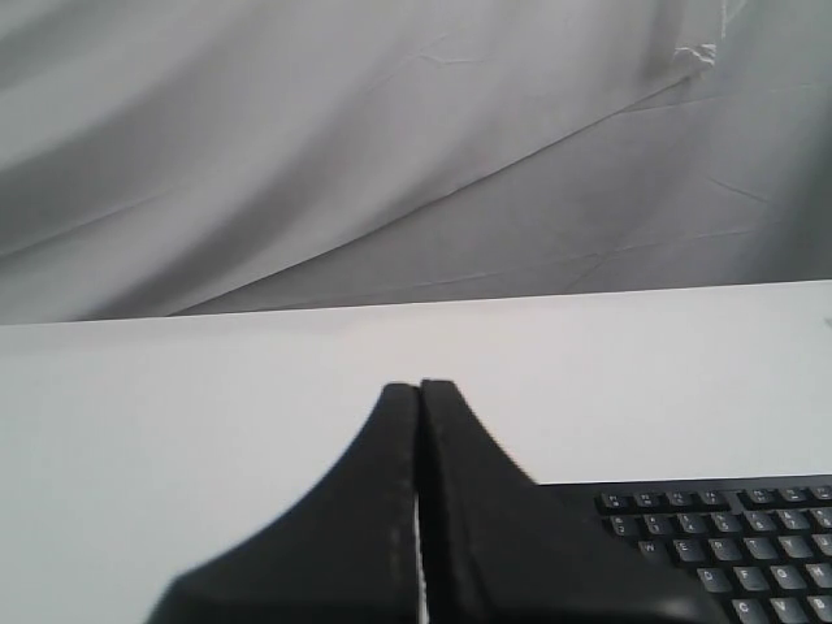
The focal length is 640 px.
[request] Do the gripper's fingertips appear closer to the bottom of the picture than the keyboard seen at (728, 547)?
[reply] No.
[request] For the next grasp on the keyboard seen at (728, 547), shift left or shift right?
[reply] I'd say right.
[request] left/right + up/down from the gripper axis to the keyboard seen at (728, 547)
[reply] Shift 11.3 cm right and 10.1 cm down.
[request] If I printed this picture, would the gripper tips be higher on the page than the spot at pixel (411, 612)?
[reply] Yes.
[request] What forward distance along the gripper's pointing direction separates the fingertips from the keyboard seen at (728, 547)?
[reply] That'd be 8.6 cm.
